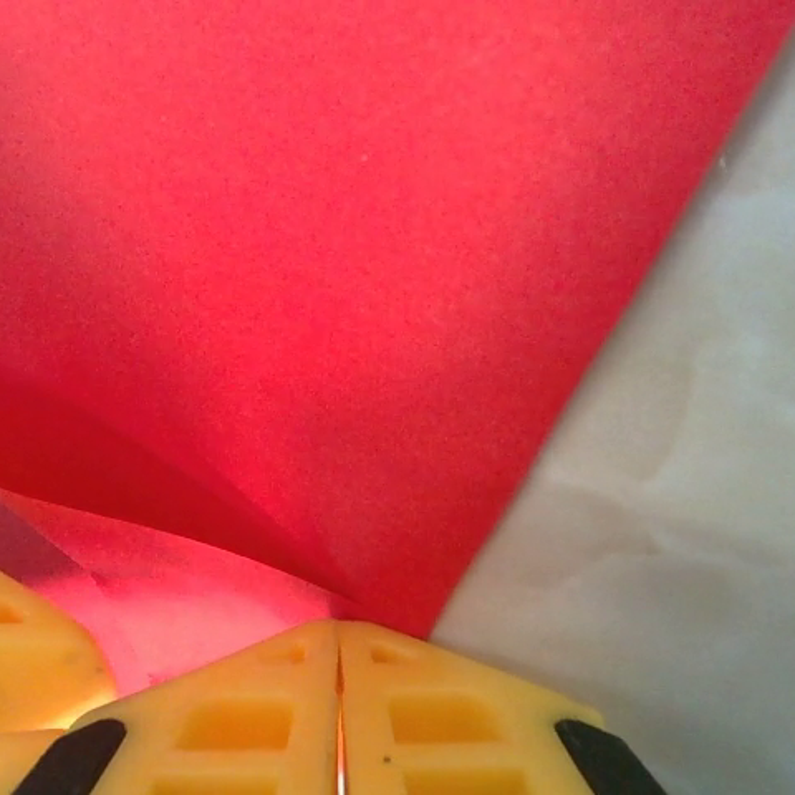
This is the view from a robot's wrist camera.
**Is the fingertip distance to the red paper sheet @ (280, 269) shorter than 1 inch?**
No.

